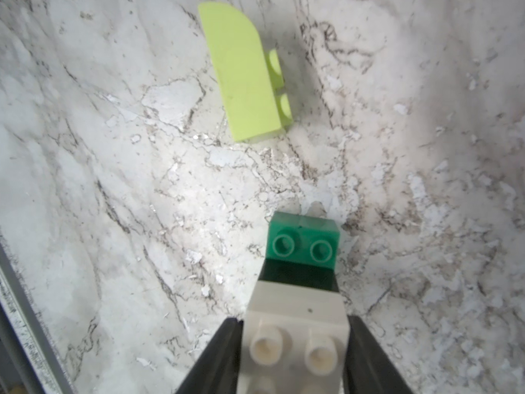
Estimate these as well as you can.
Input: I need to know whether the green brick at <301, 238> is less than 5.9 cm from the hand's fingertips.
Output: yes
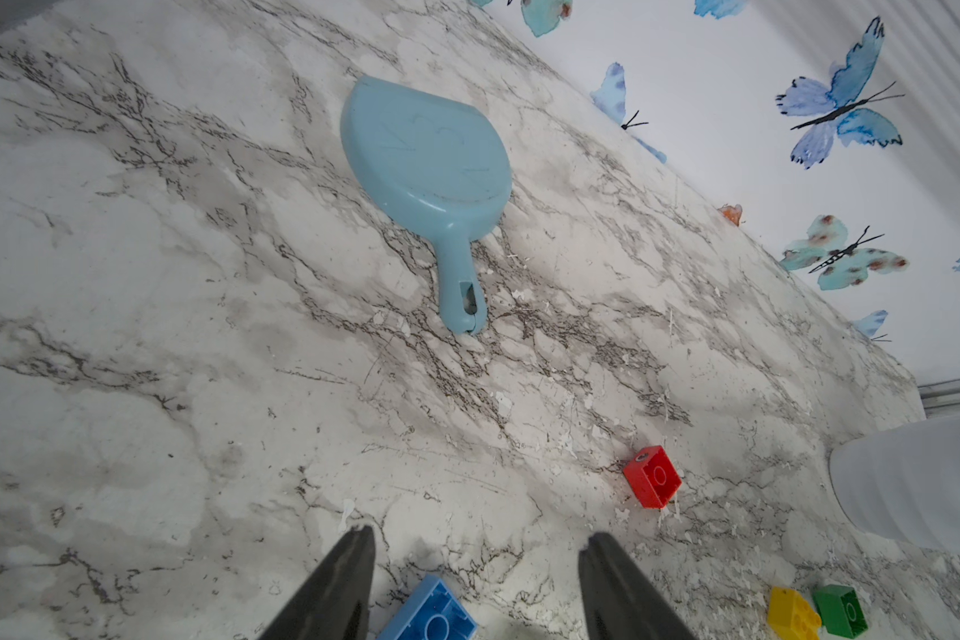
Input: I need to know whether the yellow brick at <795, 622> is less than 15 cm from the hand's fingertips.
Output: no
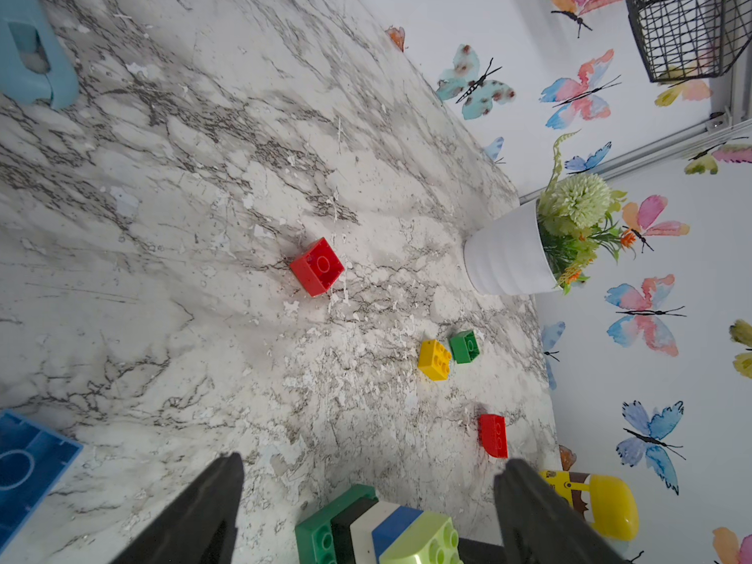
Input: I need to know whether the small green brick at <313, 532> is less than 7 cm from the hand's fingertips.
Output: no
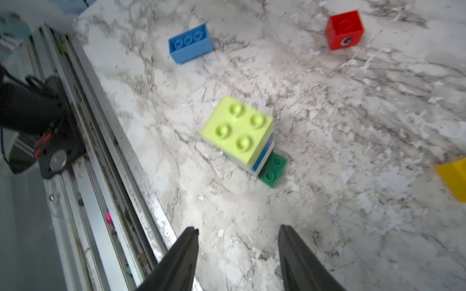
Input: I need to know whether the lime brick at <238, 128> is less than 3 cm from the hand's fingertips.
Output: no
